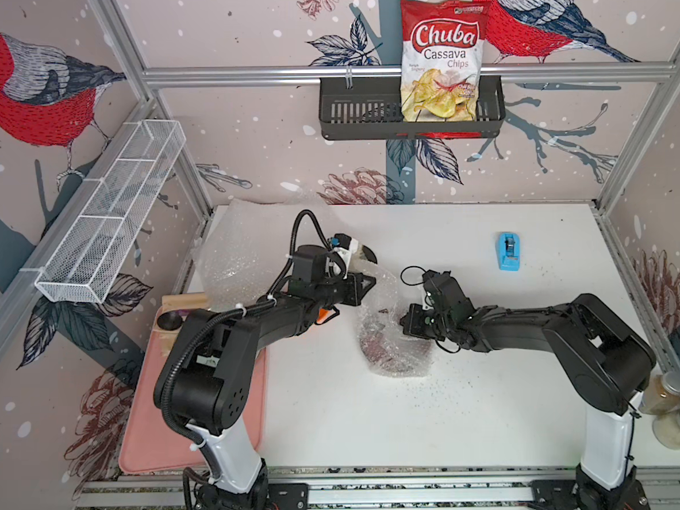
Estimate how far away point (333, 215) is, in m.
1.207
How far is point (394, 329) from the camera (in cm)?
91.7
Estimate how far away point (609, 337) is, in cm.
53.8
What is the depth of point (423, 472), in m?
0.804
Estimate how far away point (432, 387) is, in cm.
88.9
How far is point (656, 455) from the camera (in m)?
0.806
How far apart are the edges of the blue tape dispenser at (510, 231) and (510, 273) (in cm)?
11.2
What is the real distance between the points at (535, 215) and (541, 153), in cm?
17.7
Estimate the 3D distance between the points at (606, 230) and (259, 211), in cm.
99.9
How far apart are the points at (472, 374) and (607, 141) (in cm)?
70.8
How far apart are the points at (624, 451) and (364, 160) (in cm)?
86.1
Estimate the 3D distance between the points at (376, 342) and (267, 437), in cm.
28.9
